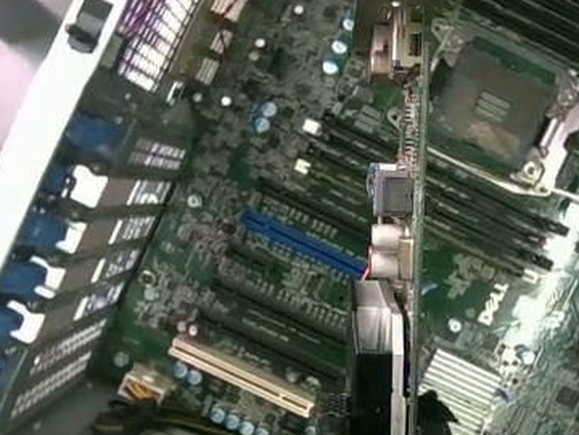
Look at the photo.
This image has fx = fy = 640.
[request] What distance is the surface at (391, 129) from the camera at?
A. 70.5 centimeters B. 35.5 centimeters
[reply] B
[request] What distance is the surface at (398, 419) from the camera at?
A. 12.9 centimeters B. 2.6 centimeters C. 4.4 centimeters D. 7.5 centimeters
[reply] A
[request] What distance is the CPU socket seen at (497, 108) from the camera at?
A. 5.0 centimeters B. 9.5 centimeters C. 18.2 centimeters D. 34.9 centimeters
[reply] D
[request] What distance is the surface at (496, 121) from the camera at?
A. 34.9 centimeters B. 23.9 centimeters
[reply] A
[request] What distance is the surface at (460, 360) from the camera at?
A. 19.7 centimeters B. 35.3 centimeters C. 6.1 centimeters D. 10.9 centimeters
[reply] B
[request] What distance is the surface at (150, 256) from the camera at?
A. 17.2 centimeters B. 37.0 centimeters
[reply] B
